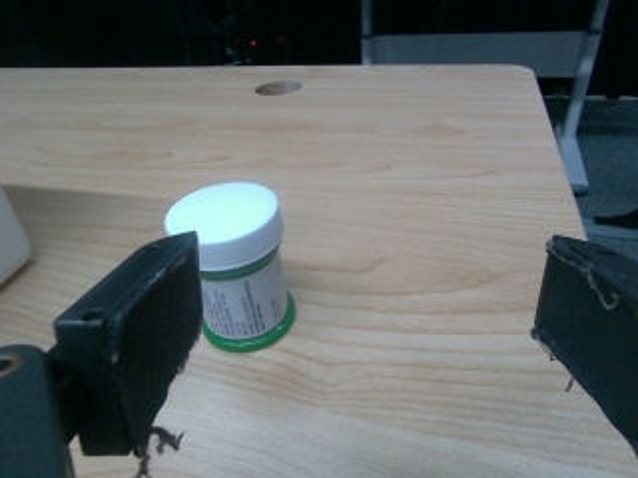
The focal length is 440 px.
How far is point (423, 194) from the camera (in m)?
0.26
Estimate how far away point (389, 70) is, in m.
0.47
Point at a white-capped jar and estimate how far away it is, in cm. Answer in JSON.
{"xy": [228, 212], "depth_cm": 15.4}
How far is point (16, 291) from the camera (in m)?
0.21
